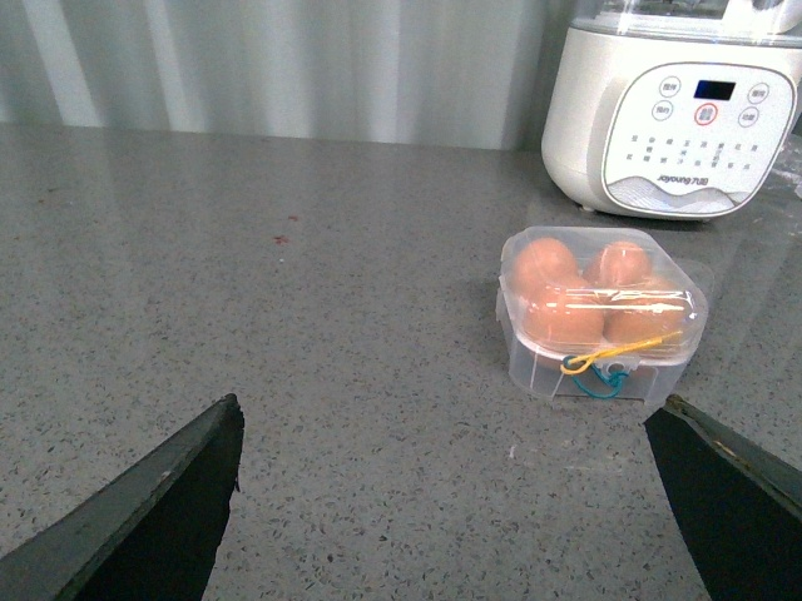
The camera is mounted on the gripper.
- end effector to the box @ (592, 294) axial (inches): 5.8
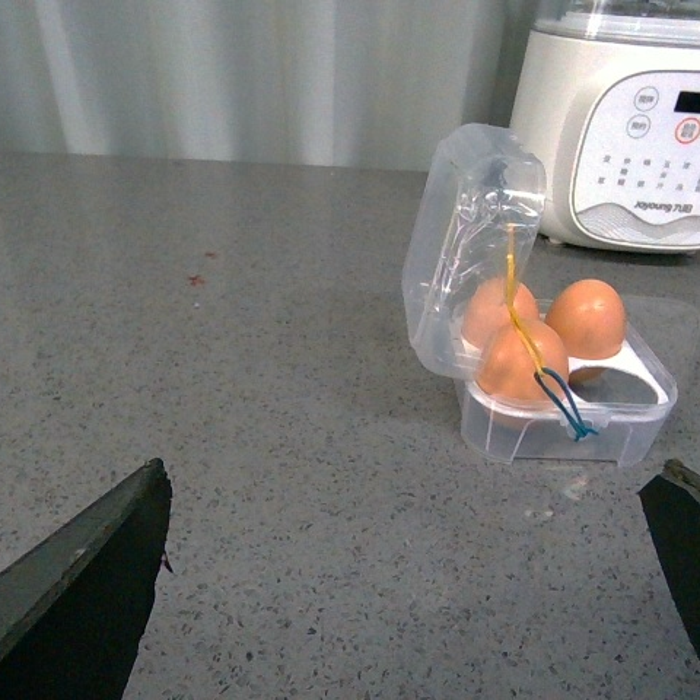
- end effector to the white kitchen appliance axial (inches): 14.9
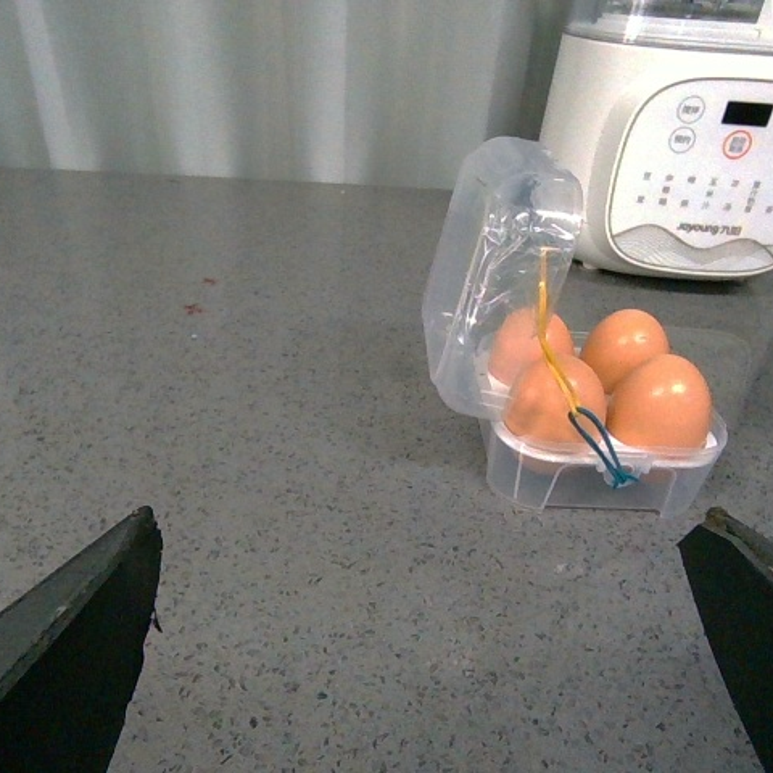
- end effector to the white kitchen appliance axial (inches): 14.9
